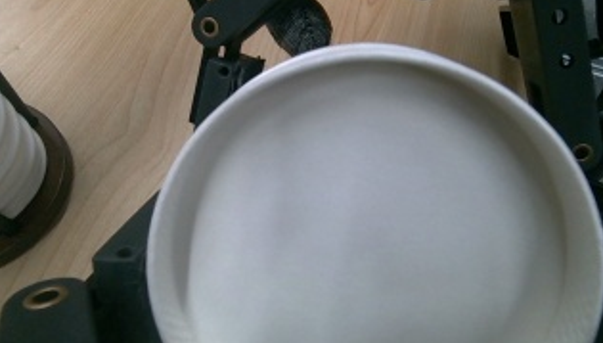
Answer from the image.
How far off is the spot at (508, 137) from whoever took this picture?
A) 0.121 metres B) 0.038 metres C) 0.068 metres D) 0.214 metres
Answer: C
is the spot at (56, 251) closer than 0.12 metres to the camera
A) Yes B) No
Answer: B
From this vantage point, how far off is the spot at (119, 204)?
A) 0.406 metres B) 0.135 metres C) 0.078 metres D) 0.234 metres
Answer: D
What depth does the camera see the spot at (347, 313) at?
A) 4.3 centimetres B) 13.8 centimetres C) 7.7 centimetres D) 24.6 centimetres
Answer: C
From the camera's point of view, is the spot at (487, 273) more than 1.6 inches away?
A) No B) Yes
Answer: B
